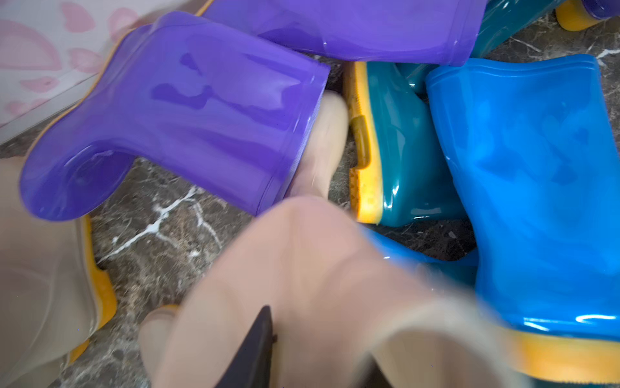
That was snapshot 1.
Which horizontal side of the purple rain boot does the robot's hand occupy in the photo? Right.
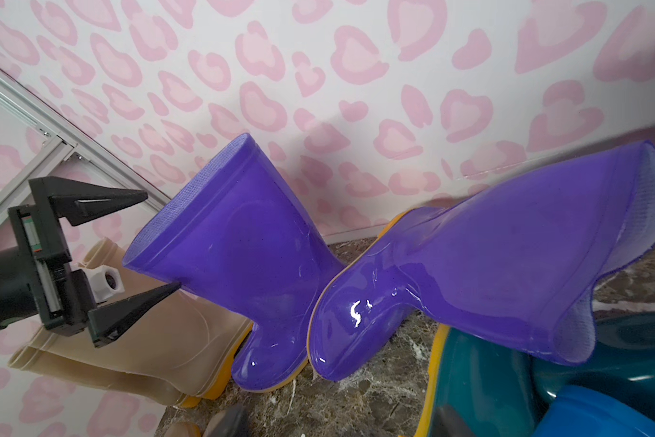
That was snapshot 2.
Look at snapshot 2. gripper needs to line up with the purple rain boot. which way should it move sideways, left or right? Right.
